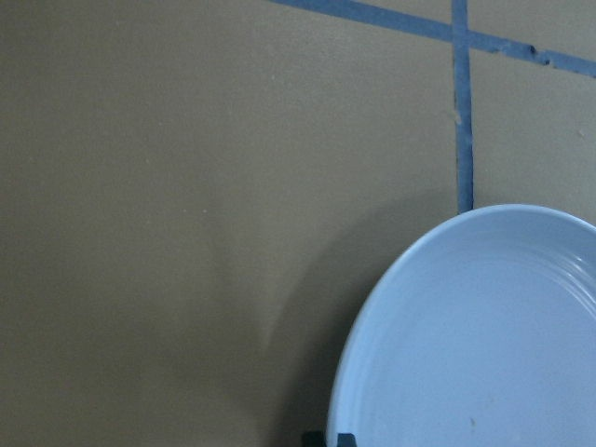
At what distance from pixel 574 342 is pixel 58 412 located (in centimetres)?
24.0

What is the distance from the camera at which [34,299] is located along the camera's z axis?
150 mm

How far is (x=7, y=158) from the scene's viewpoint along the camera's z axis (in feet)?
0.501

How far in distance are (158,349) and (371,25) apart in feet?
0.564

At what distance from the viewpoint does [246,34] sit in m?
0.186

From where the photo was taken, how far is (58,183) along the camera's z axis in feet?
0.515

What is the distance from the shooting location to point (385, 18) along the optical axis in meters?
0.209

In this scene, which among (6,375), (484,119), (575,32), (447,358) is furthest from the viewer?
(575,32)

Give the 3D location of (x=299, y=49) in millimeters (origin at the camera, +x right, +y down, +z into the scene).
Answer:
(0, -79, 193)

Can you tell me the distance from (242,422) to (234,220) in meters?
0.079

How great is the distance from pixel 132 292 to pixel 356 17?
0.158m

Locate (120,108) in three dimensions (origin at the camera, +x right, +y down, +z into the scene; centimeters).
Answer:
(-6.8, -4.5, 16.7)

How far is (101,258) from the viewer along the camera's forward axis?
0.520 ft

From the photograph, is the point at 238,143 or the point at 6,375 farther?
the point at 238,143

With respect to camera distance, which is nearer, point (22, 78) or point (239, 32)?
point (22, 78)

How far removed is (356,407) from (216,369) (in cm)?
5.8

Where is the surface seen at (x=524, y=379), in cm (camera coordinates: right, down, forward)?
(11.2, 7.6, 21.4)

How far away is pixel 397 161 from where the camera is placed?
203 mm

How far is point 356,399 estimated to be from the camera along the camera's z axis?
174 mm

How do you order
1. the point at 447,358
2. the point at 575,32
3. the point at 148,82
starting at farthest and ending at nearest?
1. the point at 575,32
2. the point at 447,358
3. the point at 148,82

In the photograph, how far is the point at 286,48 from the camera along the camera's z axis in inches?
7.52

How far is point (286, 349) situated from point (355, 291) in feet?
0.129

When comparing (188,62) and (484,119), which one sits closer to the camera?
(188,62)
